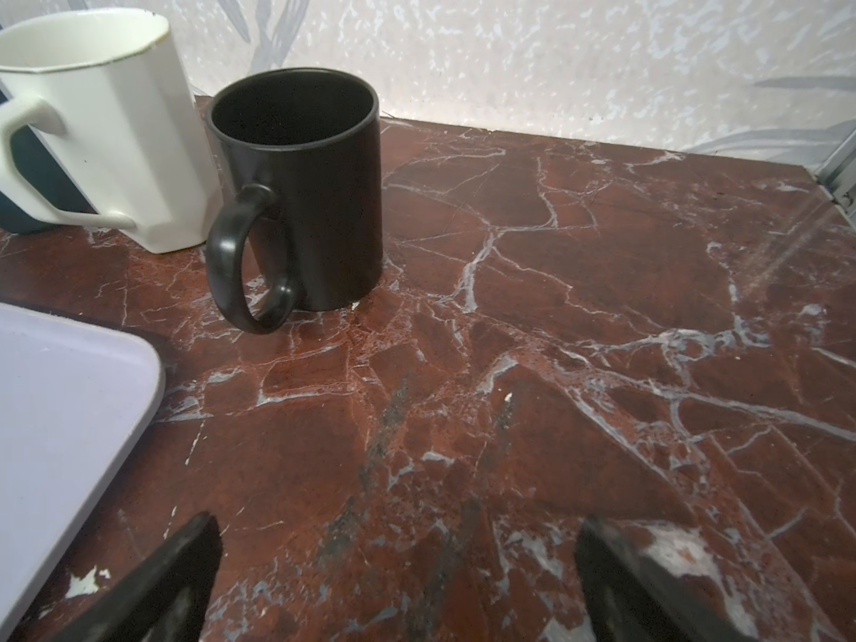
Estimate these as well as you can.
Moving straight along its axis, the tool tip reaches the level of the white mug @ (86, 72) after 13.2 cm.
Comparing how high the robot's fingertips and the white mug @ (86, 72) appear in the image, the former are lower.
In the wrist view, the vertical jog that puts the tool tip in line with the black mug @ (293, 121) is 9.1 cm up.
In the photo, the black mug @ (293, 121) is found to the left of the gripper.
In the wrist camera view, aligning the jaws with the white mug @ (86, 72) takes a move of 13.4 cm to the left and 10.9 cm up.
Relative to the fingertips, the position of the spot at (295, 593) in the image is lower.
